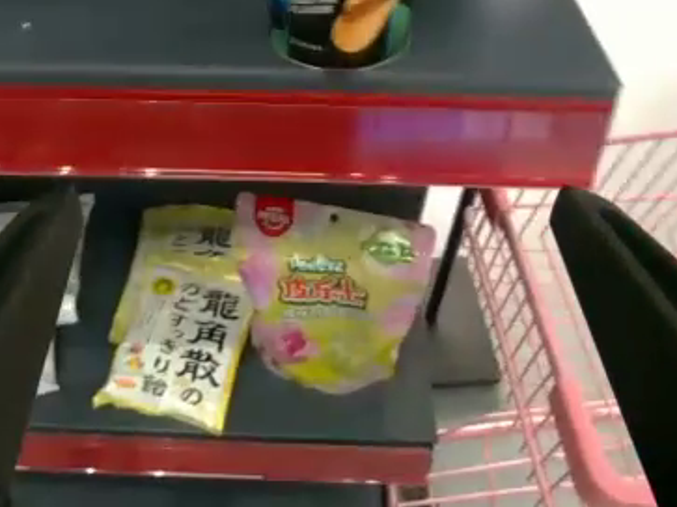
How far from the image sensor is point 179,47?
0.28m

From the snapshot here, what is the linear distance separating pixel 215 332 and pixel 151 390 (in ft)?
0.29

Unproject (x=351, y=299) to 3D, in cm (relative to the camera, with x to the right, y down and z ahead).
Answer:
(1.0, 4.1, 56.2)

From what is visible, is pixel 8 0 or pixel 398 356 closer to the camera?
pixel 8 0

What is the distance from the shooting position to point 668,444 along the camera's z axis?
0.10 m

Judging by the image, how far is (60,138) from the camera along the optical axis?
0.946 ft

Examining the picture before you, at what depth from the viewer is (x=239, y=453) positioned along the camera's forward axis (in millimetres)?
607

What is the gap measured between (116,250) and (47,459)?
0.789ft

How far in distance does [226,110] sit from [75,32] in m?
0.09

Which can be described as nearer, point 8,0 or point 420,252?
point 8,0

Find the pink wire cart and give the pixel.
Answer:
[549,381]

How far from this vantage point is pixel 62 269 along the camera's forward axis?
0.11m

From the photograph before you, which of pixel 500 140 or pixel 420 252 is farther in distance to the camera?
pixel 420 252

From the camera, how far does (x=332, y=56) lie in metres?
0.27

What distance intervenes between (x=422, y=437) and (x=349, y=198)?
250mm

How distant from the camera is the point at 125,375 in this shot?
0.60 m

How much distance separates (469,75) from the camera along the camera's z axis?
0.28m

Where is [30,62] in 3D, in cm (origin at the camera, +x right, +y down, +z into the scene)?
(-14.6, -9.1, 27.0)
